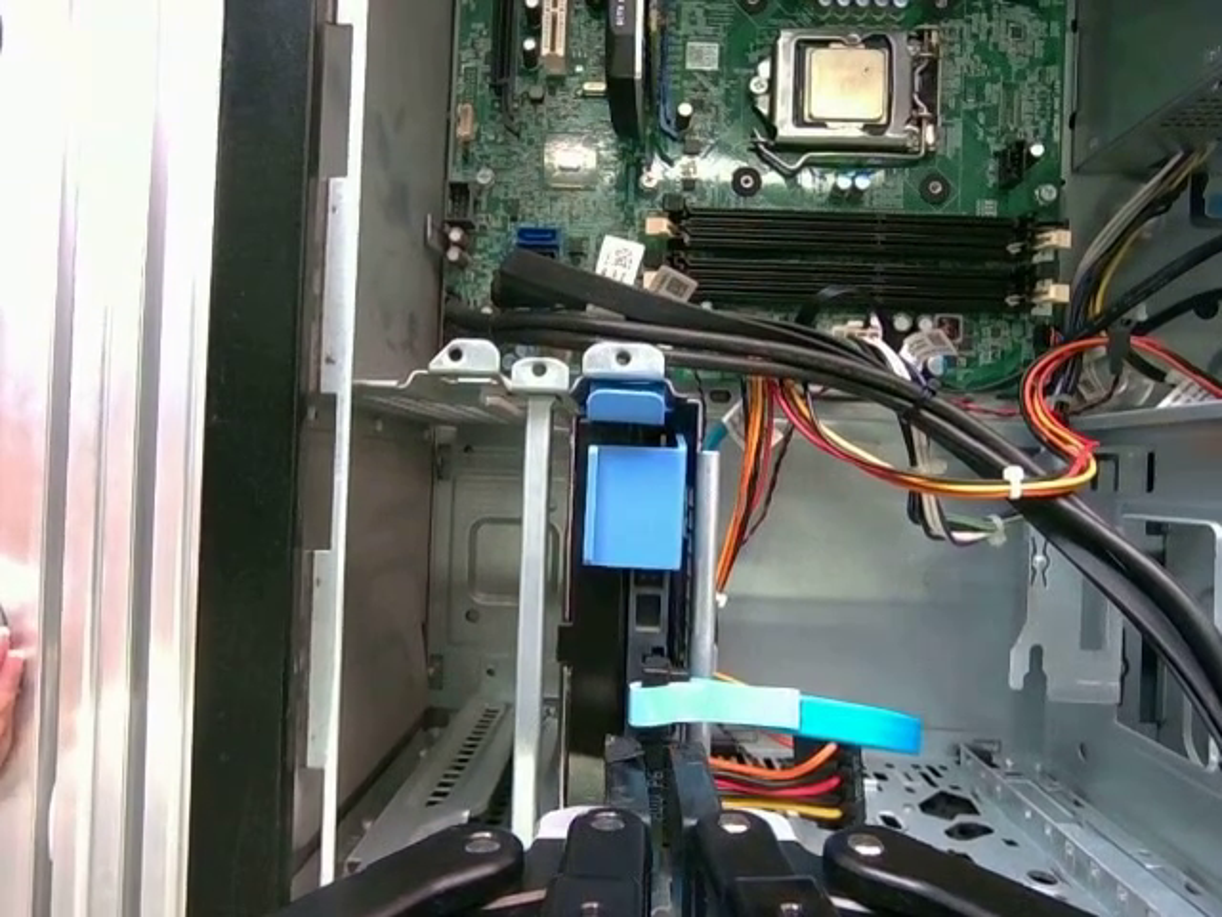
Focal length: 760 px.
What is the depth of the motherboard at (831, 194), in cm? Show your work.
Real size: about 24.2 cm
Edge pixels: (449, 194), (1060, 194)
Size in pixels = 1060 - 449 = 611 px
Distance from the camera = focal length * real size / size in pixels = 760 * 24.2 / 611 = 30.1 cm
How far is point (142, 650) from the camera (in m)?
0.324
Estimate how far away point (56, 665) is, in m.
0.325
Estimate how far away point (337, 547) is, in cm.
15.4
